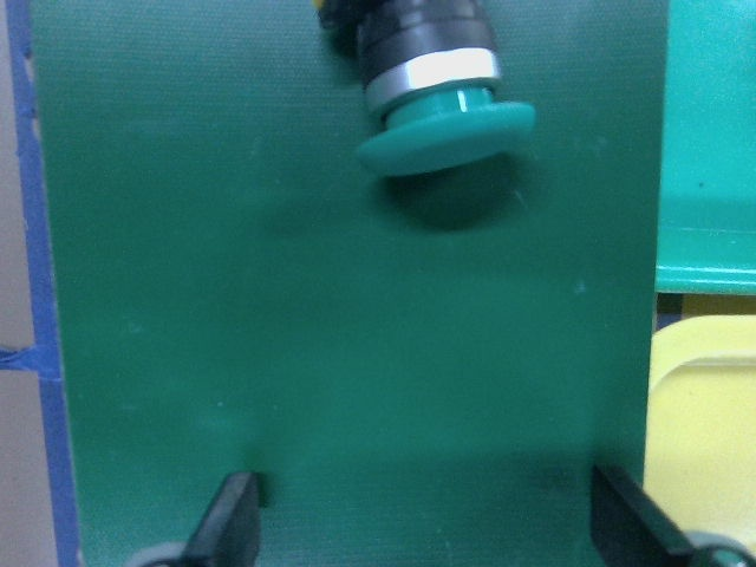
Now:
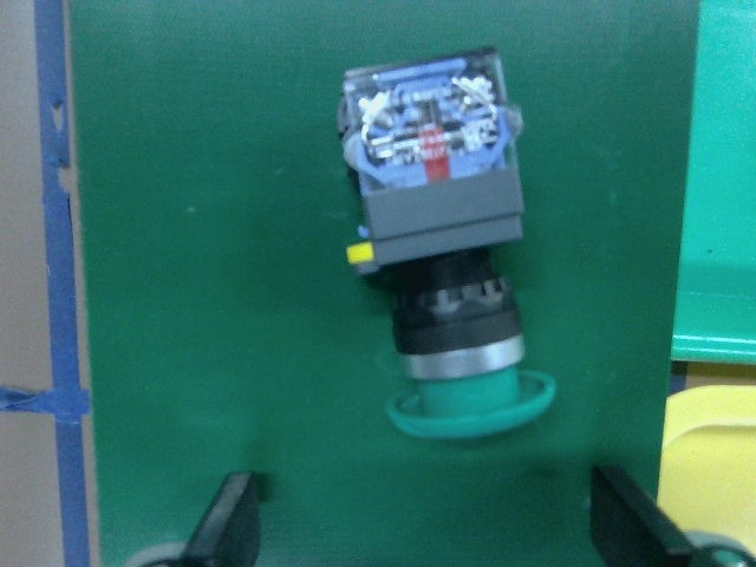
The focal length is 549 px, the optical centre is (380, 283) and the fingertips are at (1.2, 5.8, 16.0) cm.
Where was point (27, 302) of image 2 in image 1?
[6, 258]
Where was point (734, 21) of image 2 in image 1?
out of view
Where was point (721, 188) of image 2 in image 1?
[710, 119]
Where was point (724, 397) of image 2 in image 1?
[720, 328]
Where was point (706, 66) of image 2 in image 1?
out of view
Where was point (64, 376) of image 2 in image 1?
[45, 332]
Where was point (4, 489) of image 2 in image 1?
out of view
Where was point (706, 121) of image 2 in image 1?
[691, 50]
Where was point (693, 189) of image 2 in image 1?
[681, 121]
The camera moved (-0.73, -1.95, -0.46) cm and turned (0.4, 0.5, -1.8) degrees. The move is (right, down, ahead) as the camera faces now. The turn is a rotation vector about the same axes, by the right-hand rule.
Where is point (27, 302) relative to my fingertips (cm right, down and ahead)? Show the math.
Match in image 1: (6, 258)
Lens distortion: small
With the camera's turn undone = (6, 258) rotated by (-0.4, -0.5, 1.8) degrees = (0, 250)
Disparity in y = 250 - 302 = -52 px
Pixels from centre = 250 - 283 = -33 px
Depth = (focal length · move down - pixels from centre · move ahead) / disparity = (549 · (-1.95) - (-33) · (-0.46)) / (-52) = (-1070.55 - 15.18) / (-52) = -1085.73 / (-52) = 20.9 cm
Right of the camera = (x - centre x) · depth / focal length = (27 - 380) · 20.9 / 549 = -13.4 cm
Down from the camera = (y - centre y) · depth / focal length = (302 - 283) · 20.9 / 549 = 0.7 cm
Offset = (right, down, depth) - fingertips = (-13.4, 0.7, 20.9) - (1.2, 5.8, 16.0) = (-14.6, -5.1, 4.9) cm
Between the fingers? no
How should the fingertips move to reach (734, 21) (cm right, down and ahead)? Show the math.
Match in image 1: out of view, so can't triangulate
Depth ≈ 20.1 cm
Right of the camera ≈ 13.1 cm
Down from the camera ≈ -9.7 cm
Offset = (right, down, depth) - fingertips = (13.1, -9.7, 20.1) - (1.2, 5.8, 16.0) = (11.9, -15.5, 4.1) cm
Between the fingers? no
